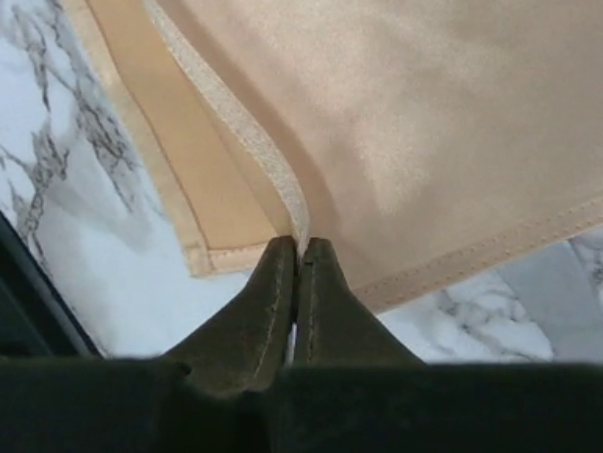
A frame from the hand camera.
Measured from the camera, the point at column 538, row 105 is 150 mm away.
Comparing the point at column 358, row 138 with the point at column 124, row 286, the nearer to the camera is the point at column 358, row 138.
Between the point at column 530, row 133 and the point at column 549, row 355, the one lying at greater depth is the point at column 549, row 355.
The distance separating the point at column 124, row 286 and the point at column 210, row 35 is roughly 113 mm.
